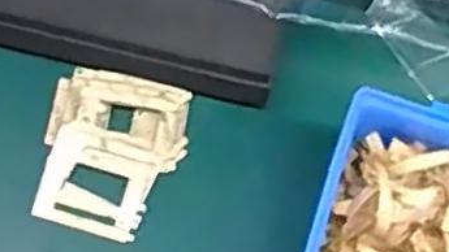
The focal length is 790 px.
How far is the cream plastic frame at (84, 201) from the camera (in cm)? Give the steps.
Edge pixels: (45, 162), (147, 197)
Physical size ≈ 5.7 cm
Apparent size = √((147 - 45)² + (197 - 162)²) = 108 px
Distance from the camera = focal length × physical size / apparent size = 790 × 5.7 / 108 = 41.7 cm
